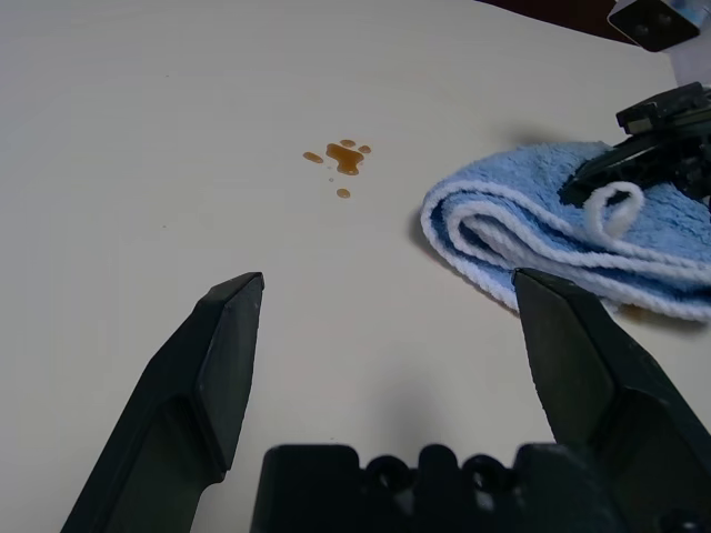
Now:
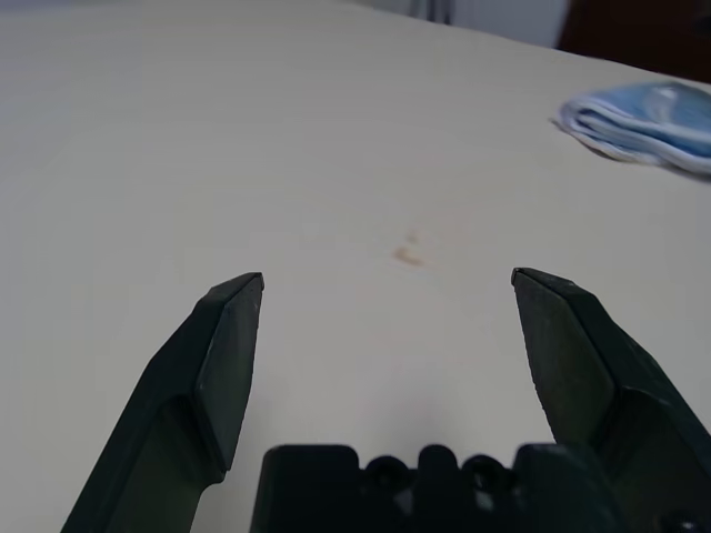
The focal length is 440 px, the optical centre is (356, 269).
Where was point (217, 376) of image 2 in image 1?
on the gripper
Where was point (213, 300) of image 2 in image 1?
on the gripper
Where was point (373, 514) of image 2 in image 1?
on the gripper
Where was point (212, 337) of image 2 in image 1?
on the gripper
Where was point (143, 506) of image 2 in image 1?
on the gripper
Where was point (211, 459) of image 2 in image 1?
on the gripper
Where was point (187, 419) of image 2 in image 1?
on the gripper
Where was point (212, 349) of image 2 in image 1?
on the gripper
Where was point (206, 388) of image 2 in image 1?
on the gripper
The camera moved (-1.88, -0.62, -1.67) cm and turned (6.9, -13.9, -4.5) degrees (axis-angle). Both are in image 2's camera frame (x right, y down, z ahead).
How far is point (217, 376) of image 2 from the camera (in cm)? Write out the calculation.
Match in image 1: it moves with the camera, so can't triangulate
Estimated depth ~ 8.9 cm
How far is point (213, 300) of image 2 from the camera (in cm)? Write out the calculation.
Match in image 1: it moves with the camera, so can't triangulate
Estimated depth ~ 10.1 cm
